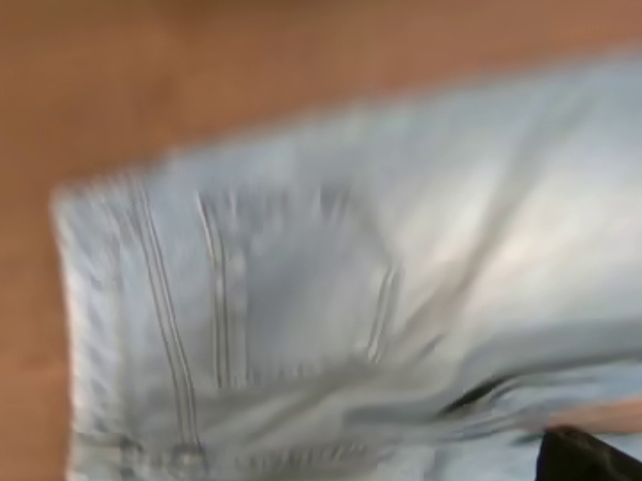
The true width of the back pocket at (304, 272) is 5 inches.
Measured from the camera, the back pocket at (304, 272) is 16 inches away.
